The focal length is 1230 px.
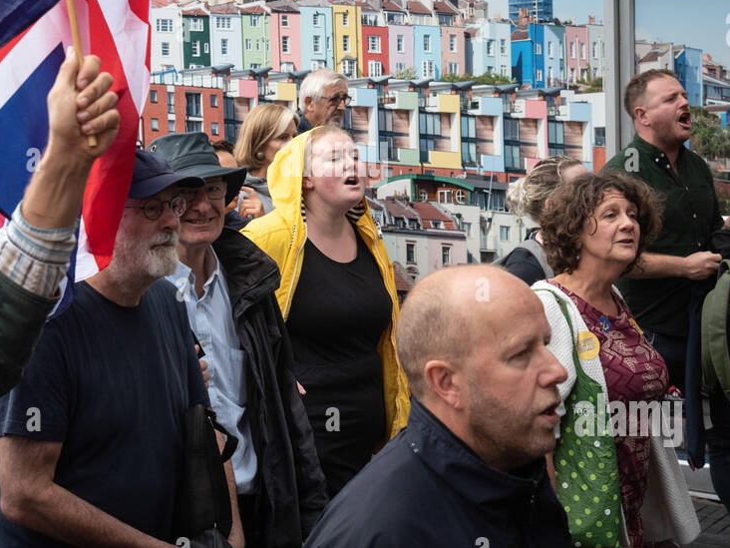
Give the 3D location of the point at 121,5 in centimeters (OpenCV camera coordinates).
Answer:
(-66, -73, 328)

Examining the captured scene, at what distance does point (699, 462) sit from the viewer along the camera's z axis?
20.1ft

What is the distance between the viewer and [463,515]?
8.89ft

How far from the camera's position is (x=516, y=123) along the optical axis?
319 inches

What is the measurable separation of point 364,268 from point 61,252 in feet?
10.9

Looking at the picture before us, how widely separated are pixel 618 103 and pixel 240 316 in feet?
12.9

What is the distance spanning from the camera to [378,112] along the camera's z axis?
28.2 feet

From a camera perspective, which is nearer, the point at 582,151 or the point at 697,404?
the point at 697,404

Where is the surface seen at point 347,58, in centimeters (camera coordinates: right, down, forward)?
(-12, -154, 869)

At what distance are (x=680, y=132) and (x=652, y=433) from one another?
90.8 inches

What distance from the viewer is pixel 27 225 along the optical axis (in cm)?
215

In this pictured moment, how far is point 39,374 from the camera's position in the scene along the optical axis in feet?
10.8

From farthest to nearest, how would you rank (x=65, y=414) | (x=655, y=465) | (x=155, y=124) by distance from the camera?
(x=155, y=124)
(x=655, y=465)
(x=65, y=414)

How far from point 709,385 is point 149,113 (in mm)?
5388

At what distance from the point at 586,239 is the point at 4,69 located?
2.38 metres

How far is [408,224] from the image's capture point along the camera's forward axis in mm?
8637

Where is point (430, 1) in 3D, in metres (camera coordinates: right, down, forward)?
(0.44, -1.85, 8.25)

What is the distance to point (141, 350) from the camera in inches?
140

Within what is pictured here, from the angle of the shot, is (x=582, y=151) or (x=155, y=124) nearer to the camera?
(x=582, y=151)

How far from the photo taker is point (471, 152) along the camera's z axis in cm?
831

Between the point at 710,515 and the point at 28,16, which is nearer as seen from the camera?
the point at 28,16

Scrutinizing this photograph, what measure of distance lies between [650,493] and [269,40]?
5433mm

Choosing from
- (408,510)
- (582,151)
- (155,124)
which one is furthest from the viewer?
(155,124)
